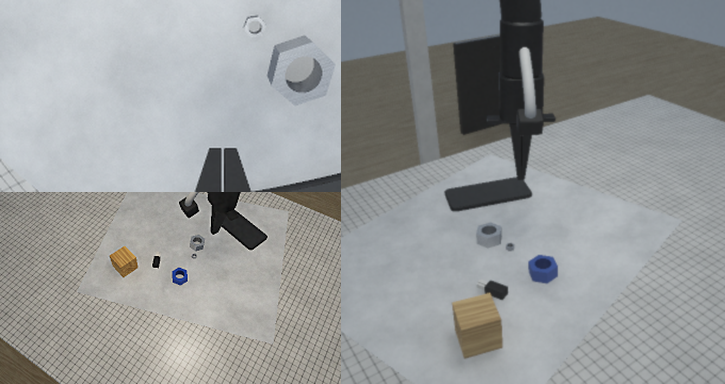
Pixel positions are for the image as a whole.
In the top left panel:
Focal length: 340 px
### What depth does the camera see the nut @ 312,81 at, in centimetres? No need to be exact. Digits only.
21

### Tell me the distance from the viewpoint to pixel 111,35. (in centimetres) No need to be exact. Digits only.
23

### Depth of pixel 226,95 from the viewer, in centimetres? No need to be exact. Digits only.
24

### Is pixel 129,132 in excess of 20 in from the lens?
No

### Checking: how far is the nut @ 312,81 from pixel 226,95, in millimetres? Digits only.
60

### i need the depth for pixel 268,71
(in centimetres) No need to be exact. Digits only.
22

